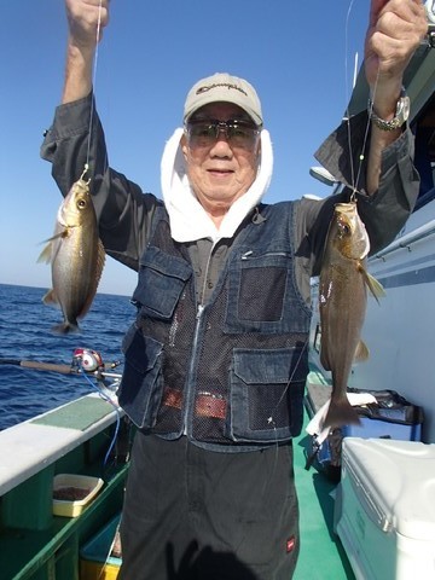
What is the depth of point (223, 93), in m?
0.92
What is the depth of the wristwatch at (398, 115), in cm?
79.0
